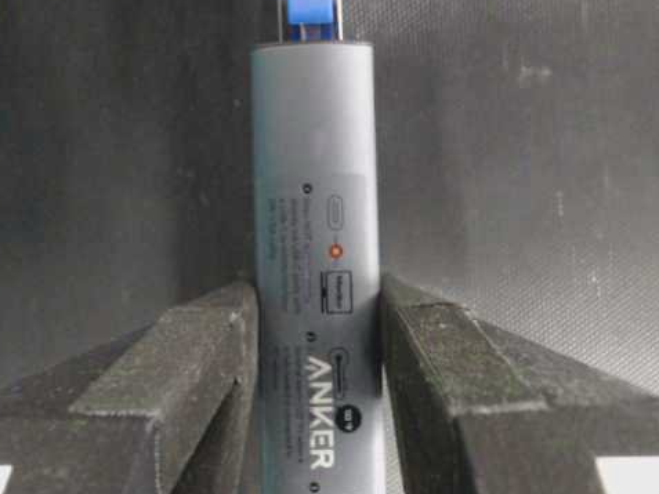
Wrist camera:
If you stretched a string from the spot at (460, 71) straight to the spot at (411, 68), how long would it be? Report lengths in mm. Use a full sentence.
The vector from the spot at (460, 71) to the spot at (411, 68) has a length of 10 mm.

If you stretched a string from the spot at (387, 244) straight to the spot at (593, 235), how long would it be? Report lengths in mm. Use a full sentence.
The vector from the spot at (387, 244) to the spot at (593, 235) has a length of 41 mm.

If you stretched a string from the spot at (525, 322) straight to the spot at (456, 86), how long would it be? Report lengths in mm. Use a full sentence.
The vector from the spot at (525, 322) to the spot at (456, 86) has a length of 50 mm.

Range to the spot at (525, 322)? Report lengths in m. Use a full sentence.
The spot at (525, 322) has a depth from the camera of 0.177 m.

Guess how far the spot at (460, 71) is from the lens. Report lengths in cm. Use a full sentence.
The z-distance from the camera to the spot at (460, 71) is 17.6 cm.

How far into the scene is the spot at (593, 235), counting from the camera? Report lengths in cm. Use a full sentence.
Looking through the camera, the spot at (593, 235) is about 17.6 cm away.

